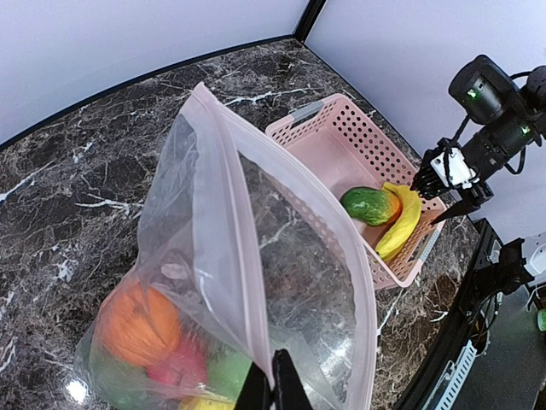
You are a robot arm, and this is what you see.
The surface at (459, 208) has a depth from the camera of 332 mm.
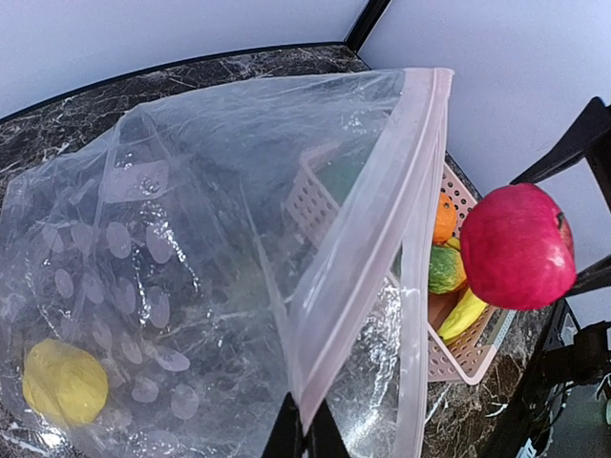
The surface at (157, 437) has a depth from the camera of 228 mm.
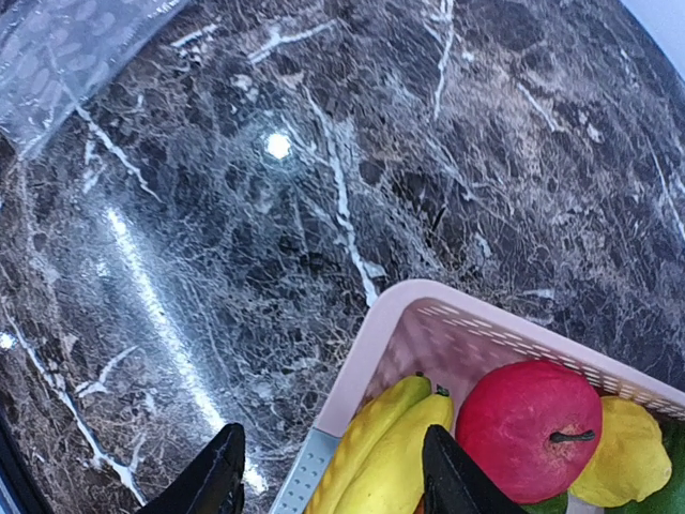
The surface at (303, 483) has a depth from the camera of 119 mm.
